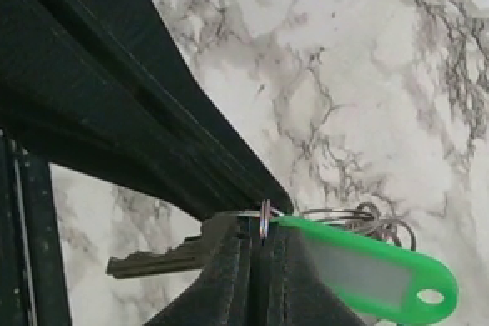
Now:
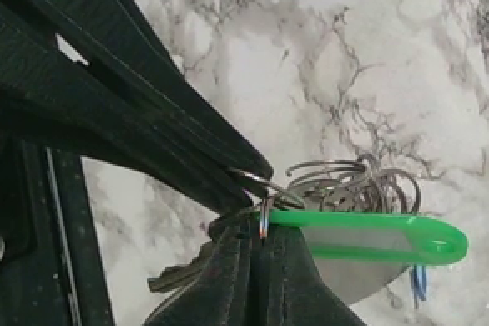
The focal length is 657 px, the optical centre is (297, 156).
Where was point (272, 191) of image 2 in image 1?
moved
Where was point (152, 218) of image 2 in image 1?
[119, 239]
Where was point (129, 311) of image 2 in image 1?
out of view
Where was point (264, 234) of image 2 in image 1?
on the gripper
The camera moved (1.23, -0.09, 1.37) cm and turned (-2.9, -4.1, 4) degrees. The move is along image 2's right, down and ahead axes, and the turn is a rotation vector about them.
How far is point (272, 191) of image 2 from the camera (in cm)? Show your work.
Same point in image 1: it moved, so can't triangulate
Depth ≈ 16.2 cm
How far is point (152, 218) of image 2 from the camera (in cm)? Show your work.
Same point in image 1: (119, 239)
Lens distortion: small
Corrected for the turn = (119, 239) rotated by (2.9, 4.1, -4) degrees = (174, 215)
Parallax in x = 174 - 152 = 22 px
Pixels from centre = 174 - 297 = -123 px
Depth = (focal length * move right - pixels from centre * move ahead) / parallax = (657 * 1.23 - (-123) * 1.37) / 22 = (808.11 - (-168.51)) / 22 = 976.62 / 22 = 44.4 cm
